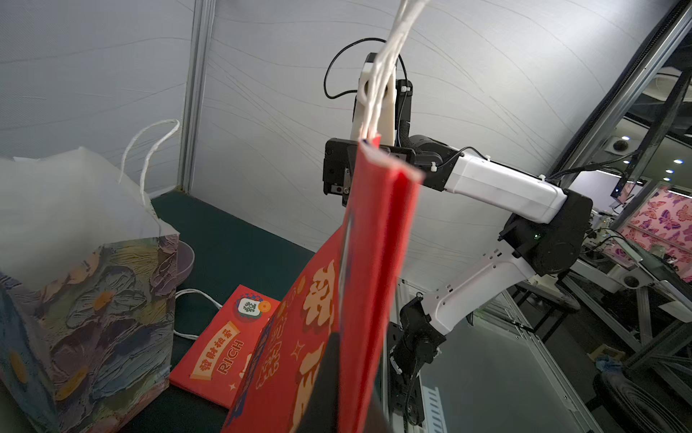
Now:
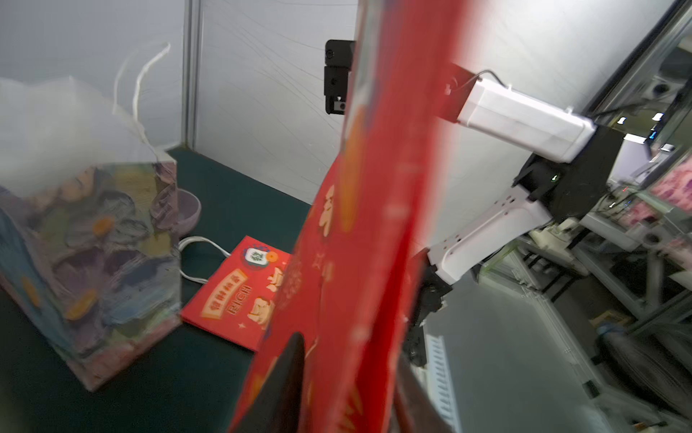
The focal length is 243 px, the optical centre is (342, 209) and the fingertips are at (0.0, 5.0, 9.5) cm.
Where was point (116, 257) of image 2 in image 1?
[112, 329]
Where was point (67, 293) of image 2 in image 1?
[61, 374]
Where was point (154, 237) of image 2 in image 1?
[151, 304]
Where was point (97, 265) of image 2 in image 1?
[92, 340]
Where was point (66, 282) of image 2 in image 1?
[61, 364]
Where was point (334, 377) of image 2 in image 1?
out of view
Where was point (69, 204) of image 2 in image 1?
[74, 286]
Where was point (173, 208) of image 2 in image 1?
[173, 275]
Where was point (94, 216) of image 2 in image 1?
[96, 292]
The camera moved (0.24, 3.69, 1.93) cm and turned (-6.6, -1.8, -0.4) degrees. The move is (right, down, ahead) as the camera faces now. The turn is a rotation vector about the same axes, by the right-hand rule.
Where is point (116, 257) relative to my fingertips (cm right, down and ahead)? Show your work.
Same point in image 1: (112, 329)
Lens distortion: small, but non-square pixels can throw off triangulation
Estimated depth ≈ 23.9 cm
Right of the camera ≈ -22.3 cm
Down from the camera ≈ 4.5 cm
Offset = (right, down, depth) - fingertips = (-22.3, 4.5, 23.9) - (0.0, 5.0, 9.5) = (-22.3, -0.5, 14.4) cm
Would closing now pinch that exact spot? no
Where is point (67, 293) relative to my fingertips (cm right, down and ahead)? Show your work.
Same point in image 1: (61, 374)
Lens distortion: small, but non-square pixels can throw off triangulation
Estimated depth ≈ 20.4 cm
Right of the camera ≈ -23.2 cm
Down from the camera ≈ 6.7 cm
Offset = (right, down, depth) - fingertips = (-23.2, 6.7, 20.4) - (0.0, 5.0, 9.5) = (-23.2, 1.7, 10.9) cm
Would closing now pinch that exact spot? no
